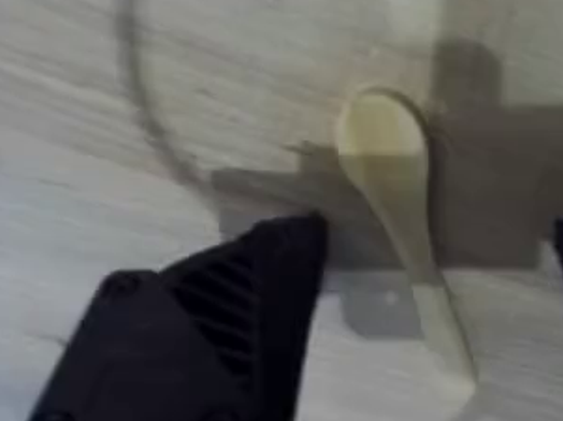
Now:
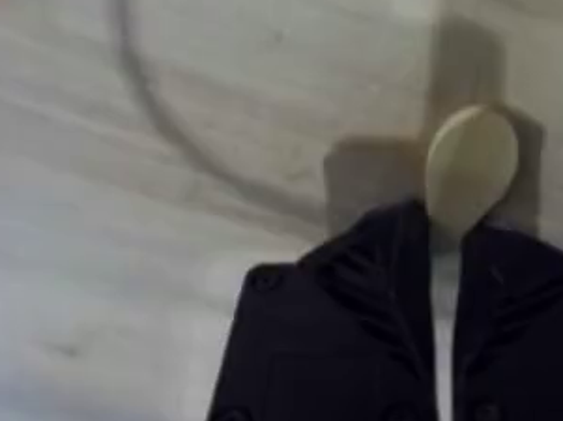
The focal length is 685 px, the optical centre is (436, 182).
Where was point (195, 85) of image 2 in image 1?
[191, 48]
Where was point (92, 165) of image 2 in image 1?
[85, 136]
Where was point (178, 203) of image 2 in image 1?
[174, 175]
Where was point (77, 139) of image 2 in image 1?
[70, 108]
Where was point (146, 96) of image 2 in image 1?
[141, 61]
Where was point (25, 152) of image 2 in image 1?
[16, 123]
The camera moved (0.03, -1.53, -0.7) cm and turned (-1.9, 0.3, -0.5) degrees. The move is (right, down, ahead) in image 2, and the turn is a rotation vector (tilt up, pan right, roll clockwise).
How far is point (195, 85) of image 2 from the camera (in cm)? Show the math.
In image 1: (191, 48)
Lens distortion: small
Corrected for the turn = (191, 48) rotated by (1.9, -0.3, 0.5) degrees = (186, 22)
Parallax in y = 22 - 85 = -63 px
Pixels from centre = 22 - 182 = -160 px
Depth = (focal length · move down - pixels from centre · move ahead) / parallax = (685 · (-1.53) - (-160) · (-0.7)) / (-63) = (-1048.05 - 112) / (-63) = -1160.05 / (-63) = 18.4 cm
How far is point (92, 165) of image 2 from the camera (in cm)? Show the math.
In image 1: (85, 136)
Lens distortion: small
Corrected for the turn = (85, 136) rotated by (1.9, -0.3, 0.5) degrees = (80, 110)
Parallax in y = 110 - 165 = -55 px
Pixels from centre = 110 - 182 = -72 px
Depth = (focal length · move down - pixels from centre · move ahead) / parallax = (685 · (-1.53) - (-72) · (-0.7)) / (-55) = (-1048.05 - 50.4) / (-55) = -1098.45 / (-55) = 20.0 cm
